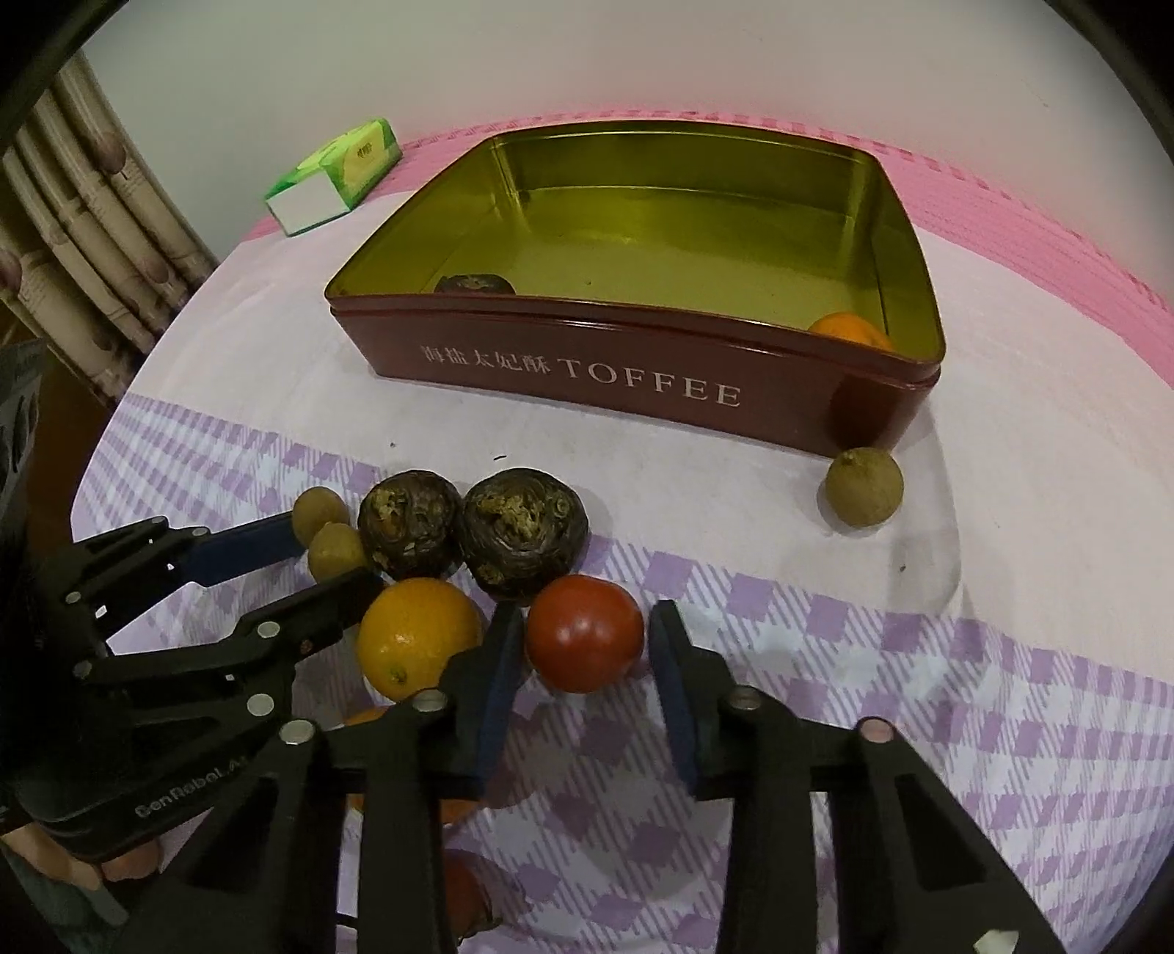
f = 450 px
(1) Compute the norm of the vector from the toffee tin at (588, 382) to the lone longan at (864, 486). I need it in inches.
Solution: 3.8 inches
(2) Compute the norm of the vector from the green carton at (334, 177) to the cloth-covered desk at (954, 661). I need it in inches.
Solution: 20.8 inches
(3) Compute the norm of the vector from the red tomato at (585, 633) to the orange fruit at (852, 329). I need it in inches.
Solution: 4.8 inches
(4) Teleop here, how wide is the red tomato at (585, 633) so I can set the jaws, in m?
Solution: 0.030 metres
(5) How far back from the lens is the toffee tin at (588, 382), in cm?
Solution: 15.4 centimetres
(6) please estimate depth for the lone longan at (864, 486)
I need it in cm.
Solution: 11.3 centimetres
